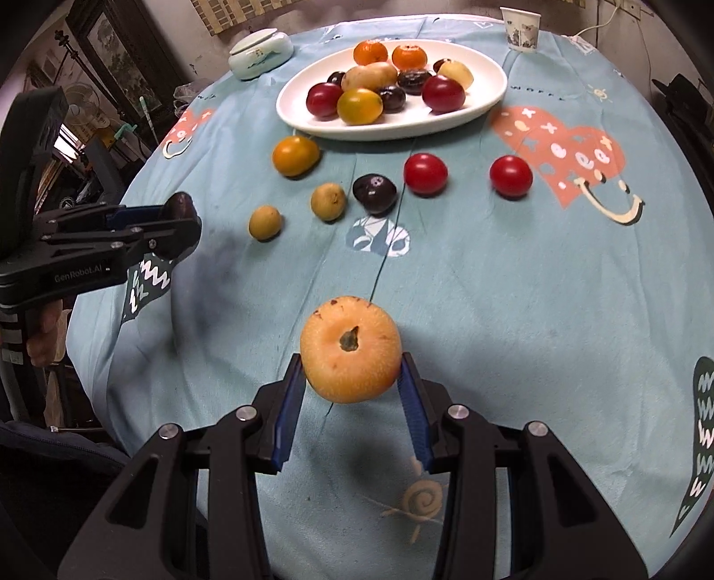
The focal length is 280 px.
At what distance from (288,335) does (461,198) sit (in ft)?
0.505

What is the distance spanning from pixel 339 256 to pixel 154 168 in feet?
1.312

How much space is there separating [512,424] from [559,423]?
0.031 metres

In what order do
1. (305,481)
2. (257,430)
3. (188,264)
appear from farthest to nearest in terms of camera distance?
(188,264) > (305,481) > (257,430)

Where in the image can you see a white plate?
(486, 96)

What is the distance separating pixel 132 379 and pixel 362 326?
245mm

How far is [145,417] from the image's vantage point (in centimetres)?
17.0

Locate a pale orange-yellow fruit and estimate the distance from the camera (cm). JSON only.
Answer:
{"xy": [350, 348], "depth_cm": 10.6}

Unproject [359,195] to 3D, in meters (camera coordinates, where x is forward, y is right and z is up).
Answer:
(0.186, 0.004, 0.068)

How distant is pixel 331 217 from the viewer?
0.191 metres

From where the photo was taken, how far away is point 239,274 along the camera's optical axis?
0.669 ft

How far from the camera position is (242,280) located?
201 mm

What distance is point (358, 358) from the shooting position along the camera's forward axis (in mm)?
102

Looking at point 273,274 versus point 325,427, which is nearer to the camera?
point 325,427

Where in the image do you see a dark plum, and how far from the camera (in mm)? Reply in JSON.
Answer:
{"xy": [375, 192], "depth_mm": 179}

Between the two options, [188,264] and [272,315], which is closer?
[272,315]

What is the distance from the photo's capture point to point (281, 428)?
7.5 centimetres

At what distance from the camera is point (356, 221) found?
0.197 m

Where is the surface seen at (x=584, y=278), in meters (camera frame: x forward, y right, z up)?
(0.135, 0.154, 0.009)

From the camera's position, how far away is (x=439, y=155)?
0.647ft
